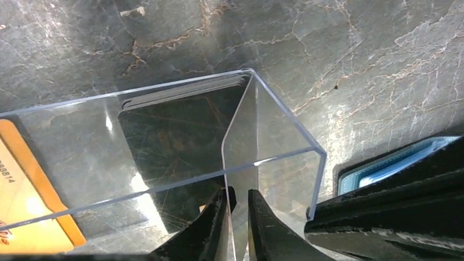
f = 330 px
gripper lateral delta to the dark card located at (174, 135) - left by 29 mm
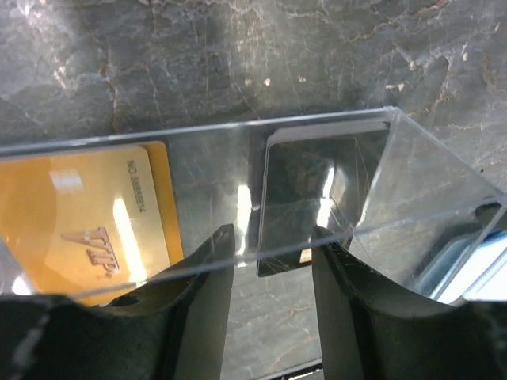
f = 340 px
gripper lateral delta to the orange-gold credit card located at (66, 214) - left by 76 mm
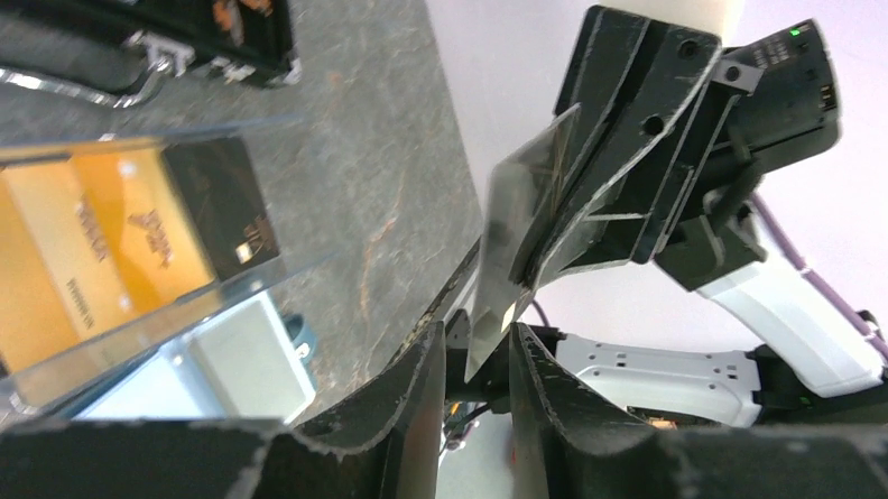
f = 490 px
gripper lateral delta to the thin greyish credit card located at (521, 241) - right by 16 mm
